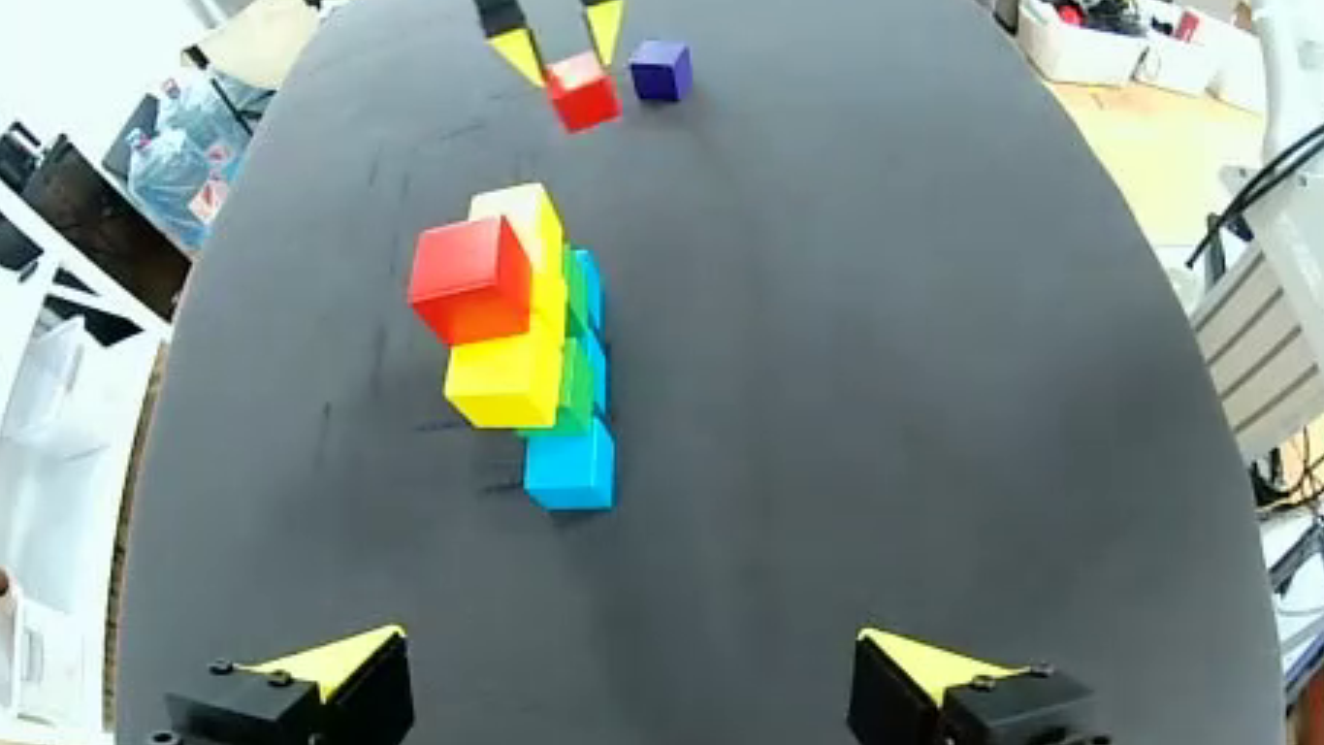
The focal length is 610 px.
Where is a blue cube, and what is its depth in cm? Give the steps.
Position in the image: (571, 467)
Edges: (568, 437), (568, 510)
Size in the image = 510 − 437 = 73 px
True size ≈ 3.1 cm
Distance from the camera = focal length × true size / size in the image = 610 × 3.1 / 73 = 25.9 cm
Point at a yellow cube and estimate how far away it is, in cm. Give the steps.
Position in the image: (499, 379)
Edges: (455, 348), (562, 355)
Size in the image = √((562 − 455)² + (355 − 348)²) = 107 px
True size ≈ 3.7 cm
Distance from the camera = focal length × true size / size in the image = 610 × 3.7 / 107 = 21.1 cm
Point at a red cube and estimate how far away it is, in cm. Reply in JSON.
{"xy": [472, 272], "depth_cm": 17.9}
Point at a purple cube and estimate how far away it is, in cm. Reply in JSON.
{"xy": [662, 65], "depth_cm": 34.2}
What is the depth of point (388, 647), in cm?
9.6
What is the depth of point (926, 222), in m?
0.292
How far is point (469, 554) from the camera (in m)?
0.267
